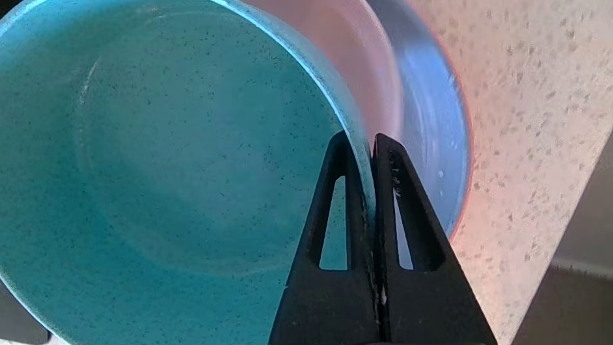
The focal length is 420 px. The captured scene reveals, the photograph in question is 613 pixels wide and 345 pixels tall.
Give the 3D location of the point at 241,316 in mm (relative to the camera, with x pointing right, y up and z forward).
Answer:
(-31, -69, 207)

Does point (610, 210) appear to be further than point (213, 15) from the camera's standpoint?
Yes

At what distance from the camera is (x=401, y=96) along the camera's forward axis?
192 millimetres

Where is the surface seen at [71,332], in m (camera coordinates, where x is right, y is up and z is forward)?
(-0.100, -0.068, 0.184)

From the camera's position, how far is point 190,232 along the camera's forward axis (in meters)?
0.220

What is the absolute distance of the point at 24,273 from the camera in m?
0.182

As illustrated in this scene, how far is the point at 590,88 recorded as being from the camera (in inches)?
7.90

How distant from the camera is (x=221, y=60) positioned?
0.185 meters

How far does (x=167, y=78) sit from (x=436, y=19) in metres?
0.126

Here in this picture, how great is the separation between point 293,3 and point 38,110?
0.119 meters

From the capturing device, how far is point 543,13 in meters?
0.189

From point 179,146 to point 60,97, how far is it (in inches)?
2.13

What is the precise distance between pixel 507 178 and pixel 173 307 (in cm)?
18.2

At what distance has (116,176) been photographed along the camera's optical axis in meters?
0.212

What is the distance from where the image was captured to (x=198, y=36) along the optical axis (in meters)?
0.181

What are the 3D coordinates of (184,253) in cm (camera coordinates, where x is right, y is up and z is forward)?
(-6.3, -4.2, 22.2)

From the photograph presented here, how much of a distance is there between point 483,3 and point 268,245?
0.154 metres

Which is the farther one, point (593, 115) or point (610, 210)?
point (610, 210)

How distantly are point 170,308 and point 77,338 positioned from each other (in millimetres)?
41

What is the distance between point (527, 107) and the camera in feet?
0.671
